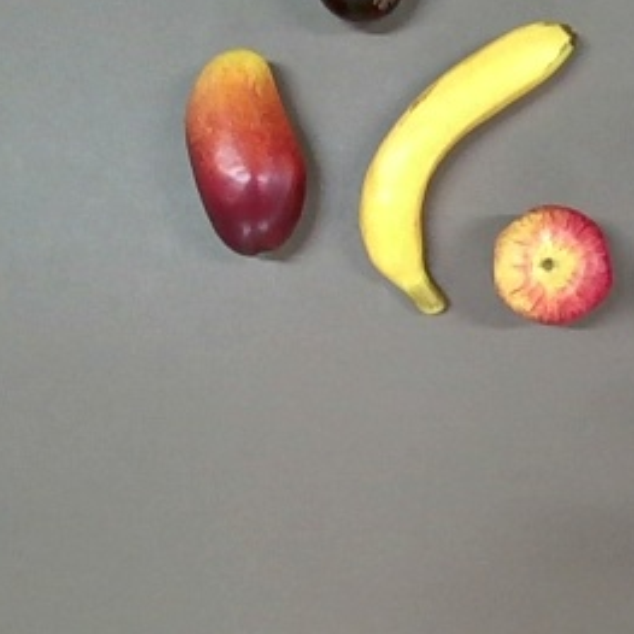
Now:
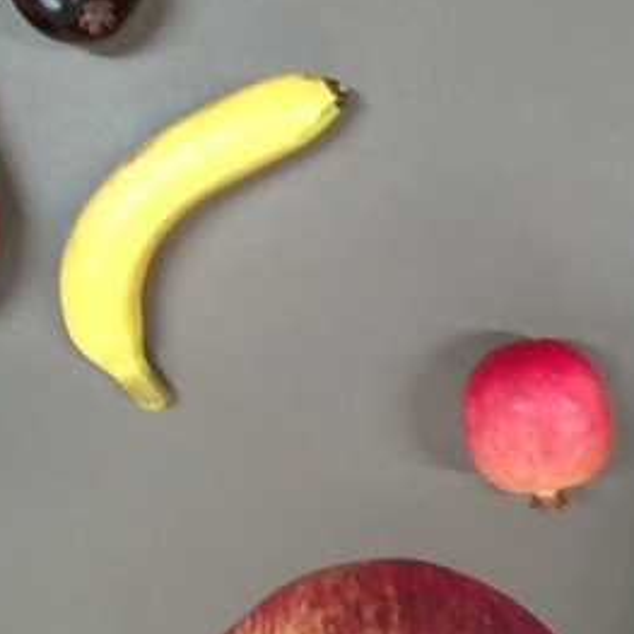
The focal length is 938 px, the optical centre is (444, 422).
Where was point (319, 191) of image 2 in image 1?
[555, 120]
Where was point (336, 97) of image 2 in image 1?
[570, 37]
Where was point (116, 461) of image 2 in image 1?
[403, 364]
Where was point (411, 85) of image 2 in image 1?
[623, 24]
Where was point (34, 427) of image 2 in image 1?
[335, 342]
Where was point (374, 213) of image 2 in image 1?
[601, 132]
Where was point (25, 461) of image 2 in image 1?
[329, 372]
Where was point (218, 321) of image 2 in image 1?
[479, 237]
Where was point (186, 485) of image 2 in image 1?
[461, 379]
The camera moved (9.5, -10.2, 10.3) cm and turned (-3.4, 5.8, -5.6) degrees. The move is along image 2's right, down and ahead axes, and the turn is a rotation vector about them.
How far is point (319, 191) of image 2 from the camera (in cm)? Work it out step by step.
Match in image 1: (555, 120)
Lens distortion: small
Without the rotation = (555, 120) rotated by (3.4, -5.8, 5.6) degrees = (493, 68)
Disparity in x = 493 - 319 = 174 px
Pixels from centre = 493 - 444 = 49 px
Depth = (focal length × move right - pixels from centre × move ahead) / disparity = (938 × 9.5 - 49 × 10.3) / 174 = (8911 - 504.7) / 174 = 8406.3 / 174 = 48.3 cm
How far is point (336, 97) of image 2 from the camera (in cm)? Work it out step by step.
Match in image 1: (570, 37)
Lens distortion: small
Without the rotation = (570, 37) rotated by (3.4, -5.8, 5.6) degrees = (517, -15)
Disparity in x = 517 - 336 = 181 px
Pixels from centre = 517 - 444 = 73 px
Depth = (focal length × move right - pixels from centre × move ahead) / disparity = (938 × 9.5 - 73 × 10.3) / 181 = (8911 - 751.9) / 181 = 8159.1 / 181 = 45.1 cm
